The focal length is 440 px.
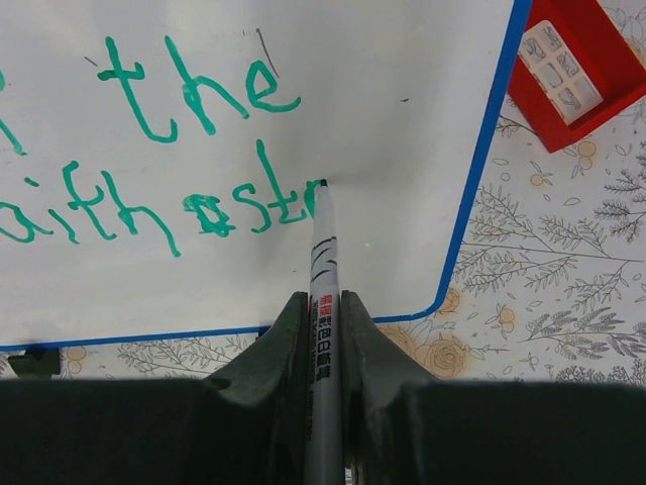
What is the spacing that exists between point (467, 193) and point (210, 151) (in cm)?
11.8

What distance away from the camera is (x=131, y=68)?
14.9cm

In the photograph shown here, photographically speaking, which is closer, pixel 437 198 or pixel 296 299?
pixel 296 299

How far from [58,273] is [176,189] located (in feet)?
0.299

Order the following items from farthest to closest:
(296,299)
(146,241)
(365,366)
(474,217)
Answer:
(474,217) > (146,241) > (296,299) > (365,366)

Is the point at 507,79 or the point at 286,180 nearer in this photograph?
the point at 507,79

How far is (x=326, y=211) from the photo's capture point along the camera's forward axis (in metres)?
0.173

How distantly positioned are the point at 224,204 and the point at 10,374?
0.224 metres

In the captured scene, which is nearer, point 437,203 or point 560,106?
point 437,203

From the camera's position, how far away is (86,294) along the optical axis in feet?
0.793

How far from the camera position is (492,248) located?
11.93 inches

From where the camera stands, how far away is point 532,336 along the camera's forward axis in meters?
0.302

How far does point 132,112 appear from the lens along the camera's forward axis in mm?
162

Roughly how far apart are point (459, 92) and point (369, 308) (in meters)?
0.147

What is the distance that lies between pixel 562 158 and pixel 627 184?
50 millimetres

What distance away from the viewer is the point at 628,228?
0.997ft

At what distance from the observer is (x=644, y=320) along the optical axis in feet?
0.991

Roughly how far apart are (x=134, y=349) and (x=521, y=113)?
315 millimetres

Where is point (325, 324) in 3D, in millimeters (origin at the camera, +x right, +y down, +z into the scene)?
(1, 23, 120)

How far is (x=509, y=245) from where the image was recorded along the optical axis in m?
0.303

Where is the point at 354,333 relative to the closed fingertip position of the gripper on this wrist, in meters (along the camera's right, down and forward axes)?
(0.007, 0.001, -0.049)

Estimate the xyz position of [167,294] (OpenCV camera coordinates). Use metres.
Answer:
(-0.088, 0.029, 0.247)

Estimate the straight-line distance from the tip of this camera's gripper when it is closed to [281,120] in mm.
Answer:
72

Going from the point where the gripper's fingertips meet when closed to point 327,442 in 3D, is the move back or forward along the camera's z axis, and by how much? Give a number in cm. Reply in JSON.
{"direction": "back", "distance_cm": 5.8}

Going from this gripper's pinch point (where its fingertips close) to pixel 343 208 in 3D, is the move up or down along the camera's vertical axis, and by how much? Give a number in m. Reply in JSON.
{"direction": "up", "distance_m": 0.036}

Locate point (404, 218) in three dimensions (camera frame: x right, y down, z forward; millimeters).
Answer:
(40, -12, 214)

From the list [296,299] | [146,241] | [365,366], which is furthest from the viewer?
[146,241]
